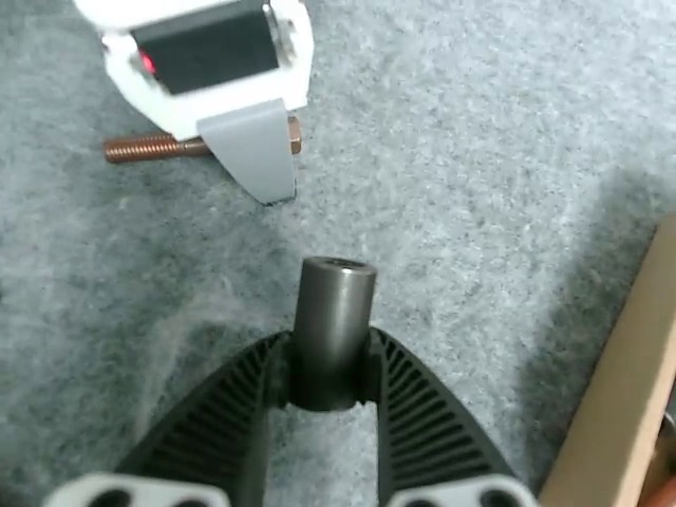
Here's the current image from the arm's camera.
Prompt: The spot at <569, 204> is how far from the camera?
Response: 22.9cm

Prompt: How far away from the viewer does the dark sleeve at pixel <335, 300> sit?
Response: 12.1cm

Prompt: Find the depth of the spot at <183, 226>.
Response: 18.1cm

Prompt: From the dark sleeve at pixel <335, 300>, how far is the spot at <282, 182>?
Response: 6.3cm

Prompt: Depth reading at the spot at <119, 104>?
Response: 20.3cm

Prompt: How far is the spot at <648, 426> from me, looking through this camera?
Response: 13.4cm

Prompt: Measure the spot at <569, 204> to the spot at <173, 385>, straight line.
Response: 19.0cm

